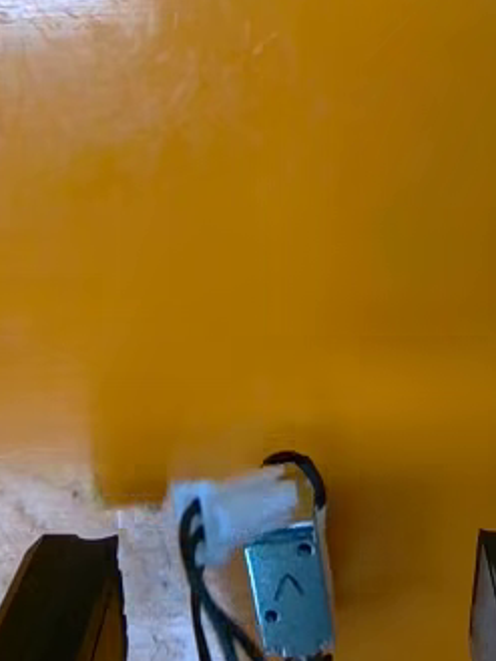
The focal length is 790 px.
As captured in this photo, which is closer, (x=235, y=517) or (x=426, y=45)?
(x=426, y=45)

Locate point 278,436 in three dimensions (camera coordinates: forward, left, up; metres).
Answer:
(0.116, -0.004, -0.015)

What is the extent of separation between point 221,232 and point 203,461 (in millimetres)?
34

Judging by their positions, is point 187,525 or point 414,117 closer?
point 414,117

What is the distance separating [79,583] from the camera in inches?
3.90

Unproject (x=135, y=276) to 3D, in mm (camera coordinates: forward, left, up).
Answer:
(108, 15, 7)

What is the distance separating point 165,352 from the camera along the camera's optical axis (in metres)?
0.112

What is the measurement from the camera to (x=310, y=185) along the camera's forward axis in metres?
0.101

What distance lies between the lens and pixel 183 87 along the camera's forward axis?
0.097 meters

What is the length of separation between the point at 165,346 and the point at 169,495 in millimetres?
23

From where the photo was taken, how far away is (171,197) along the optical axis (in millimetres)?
103

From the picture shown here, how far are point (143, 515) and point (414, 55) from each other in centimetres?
7.6

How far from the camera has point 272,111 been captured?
0.098 metres

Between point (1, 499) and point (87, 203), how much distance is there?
4.7 centimetres

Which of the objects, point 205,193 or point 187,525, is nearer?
point 205,193

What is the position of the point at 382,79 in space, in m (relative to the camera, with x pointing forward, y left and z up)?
(0.095, -0.017, 0.031)

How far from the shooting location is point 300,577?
0.114 m

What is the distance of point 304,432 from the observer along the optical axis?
11.5cm

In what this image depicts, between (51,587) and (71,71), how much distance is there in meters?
0.062

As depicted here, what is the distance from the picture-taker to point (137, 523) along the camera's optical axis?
123 mm
